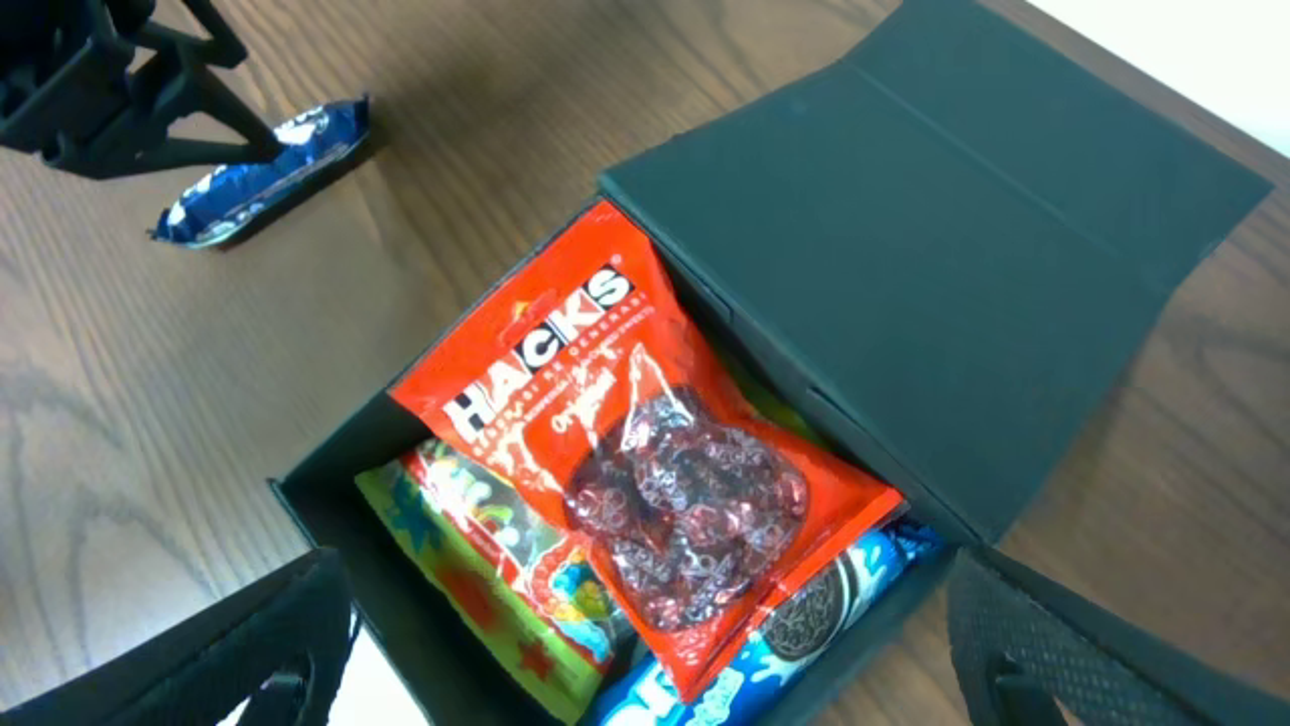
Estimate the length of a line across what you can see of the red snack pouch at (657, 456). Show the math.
Physical size ≈ 16.1 cm
Edge pixels: (496, 288), (789, 593)
Size in the image = √((789 − 496)² + (593 − 288)²) = 423 px
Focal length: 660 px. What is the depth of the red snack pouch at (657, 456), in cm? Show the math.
Distance = focal length × physical size ÷ size in the image = 660 × 16.1 ÷ 423 = 25.1 cm
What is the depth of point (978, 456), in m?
0.230
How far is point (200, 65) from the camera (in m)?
0.253
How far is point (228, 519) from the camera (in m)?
0.341
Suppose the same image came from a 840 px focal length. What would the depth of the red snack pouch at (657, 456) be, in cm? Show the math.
Distance = focal length × physical size ÷ size in the image = 840 × 16.1 ÷ 423 = 32.0 cm
